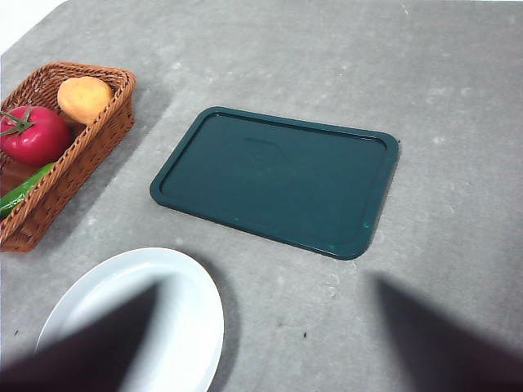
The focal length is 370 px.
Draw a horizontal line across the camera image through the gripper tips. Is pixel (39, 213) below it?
No.

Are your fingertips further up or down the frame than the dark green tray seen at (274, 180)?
In the frame, the fingertips appear further down.

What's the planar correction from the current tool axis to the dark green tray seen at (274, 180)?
Go 0.7 cm to the right and 6.5 cm down.

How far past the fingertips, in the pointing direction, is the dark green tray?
Approx. 29.5 cm.

